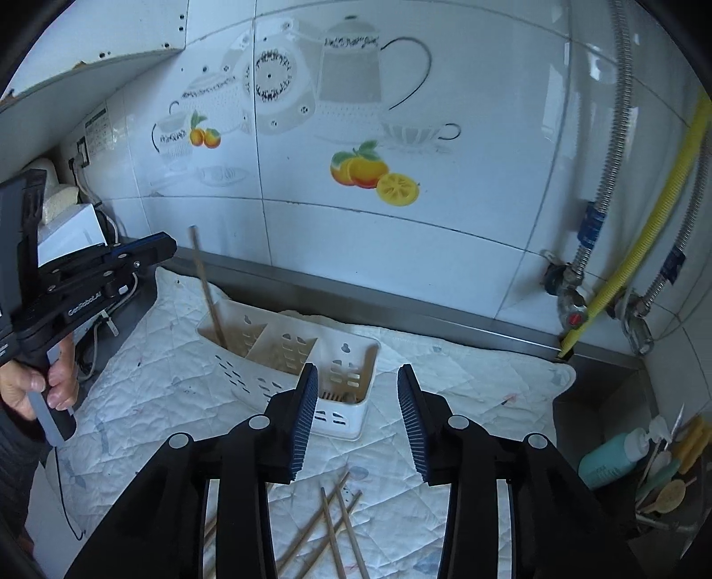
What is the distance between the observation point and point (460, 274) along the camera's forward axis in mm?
314

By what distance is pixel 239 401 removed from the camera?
1.149ft

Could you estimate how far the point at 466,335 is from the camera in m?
0.341

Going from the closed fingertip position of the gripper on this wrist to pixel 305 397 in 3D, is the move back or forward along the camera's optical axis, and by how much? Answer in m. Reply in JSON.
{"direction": "back", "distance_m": 0.033}

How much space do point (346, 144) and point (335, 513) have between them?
1.349ft

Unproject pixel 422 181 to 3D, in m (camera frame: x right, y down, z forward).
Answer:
(0.070, -0.126, 0.258)

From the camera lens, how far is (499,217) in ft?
0.828

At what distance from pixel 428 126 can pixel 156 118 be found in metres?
0.413

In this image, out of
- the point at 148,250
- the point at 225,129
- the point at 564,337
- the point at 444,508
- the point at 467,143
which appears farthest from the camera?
the point at 564,337

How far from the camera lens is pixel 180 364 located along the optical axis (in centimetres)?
38.4

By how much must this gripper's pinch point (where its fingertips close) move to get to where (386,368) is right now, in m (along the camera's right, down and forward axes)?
(0.046, 0.062, 0.273)

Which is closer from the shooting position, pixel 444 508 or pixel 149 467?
pixel 149 467

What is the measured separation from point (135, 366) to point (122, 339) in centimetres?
11.3

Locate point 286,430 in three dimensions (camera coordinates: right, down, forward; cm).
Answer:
(-2.1, 4.0, 7.6)

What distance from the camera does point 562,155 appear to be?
182 millimetres

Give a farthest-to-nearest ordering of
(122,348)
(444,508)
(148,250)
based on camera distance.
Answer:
(122,348)
(444,508)
(148,250)

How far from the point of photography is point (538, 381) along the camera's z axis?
327 mm

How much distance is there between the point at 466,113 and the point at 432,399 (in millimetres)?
248

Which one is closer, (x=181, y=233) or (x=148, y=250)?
(x=148, y=250)

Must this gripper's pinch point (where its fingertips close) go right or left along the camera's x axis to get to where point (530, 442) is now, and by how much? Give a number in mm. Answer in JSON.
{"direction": "right", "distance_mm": 51}

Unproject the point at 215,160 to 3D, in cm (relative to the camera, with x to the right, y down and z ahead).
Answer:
(-19.5, -19.8, 30.8)

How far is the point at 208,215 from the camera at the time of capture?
37.8cm

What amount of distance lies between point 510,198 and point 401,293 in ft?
0.611

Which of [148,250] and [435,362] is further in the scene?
[435,362]

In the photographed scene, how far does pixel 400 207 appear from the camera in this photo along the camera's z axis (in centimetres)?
28.5

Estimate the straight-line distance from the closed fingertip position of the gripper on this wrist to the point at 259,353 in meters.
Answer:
0.190

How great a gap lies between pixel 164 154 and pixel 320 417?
1.516 ft
